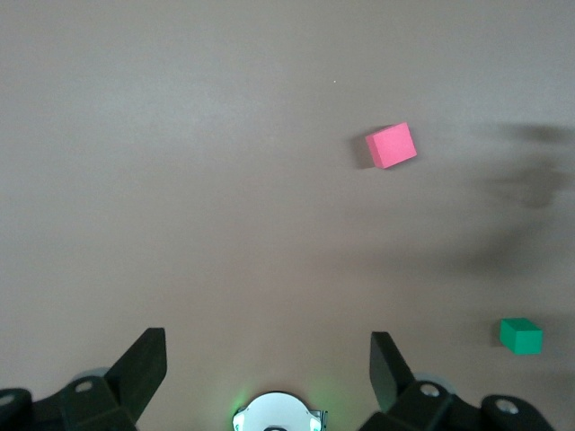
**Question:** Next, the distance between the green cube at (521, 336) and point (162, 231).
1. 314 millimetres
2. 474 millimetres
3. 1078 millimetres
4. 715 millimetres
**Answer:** 4

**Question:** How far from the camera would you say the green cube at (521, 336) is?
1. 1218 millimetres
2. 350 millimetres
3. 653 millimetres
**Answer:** 3

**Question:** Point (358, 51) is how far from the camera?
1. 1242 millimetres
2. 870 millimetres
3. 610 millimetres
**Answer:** 3

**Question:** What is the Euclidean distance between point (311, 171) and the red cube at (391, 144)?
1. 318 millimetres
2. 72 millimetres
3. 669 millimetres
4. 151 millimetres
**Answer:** 4

